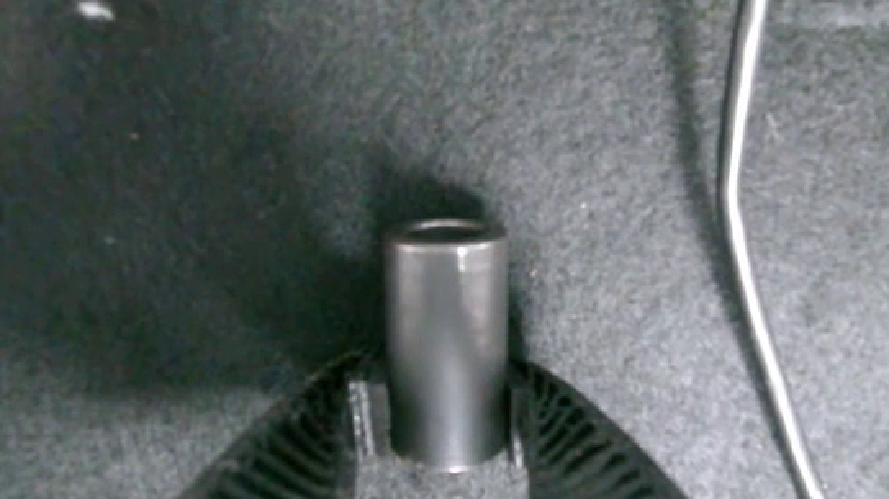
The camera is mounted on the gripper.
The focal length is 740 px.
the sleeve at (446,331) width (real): 2 cm
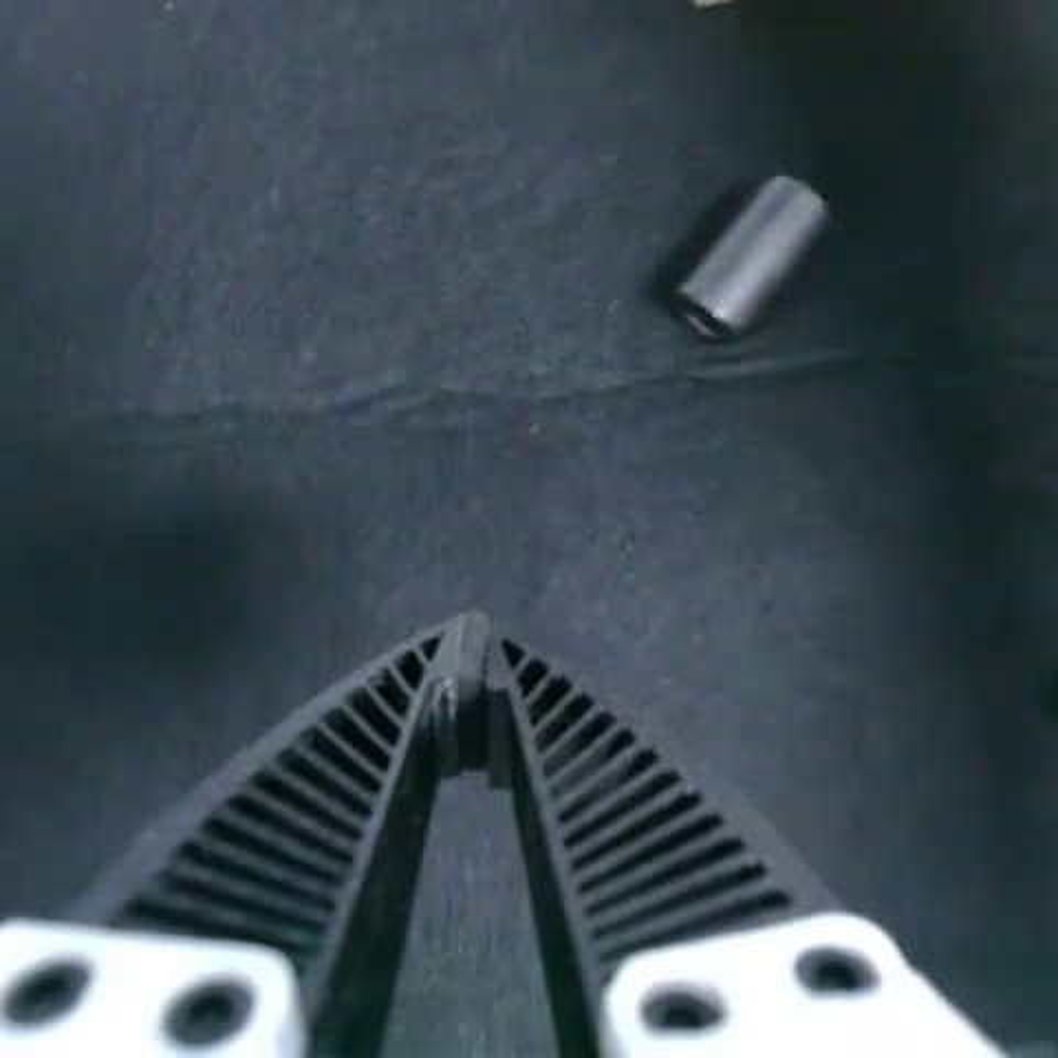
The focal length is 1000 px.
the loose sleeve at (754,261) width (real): 2 cm
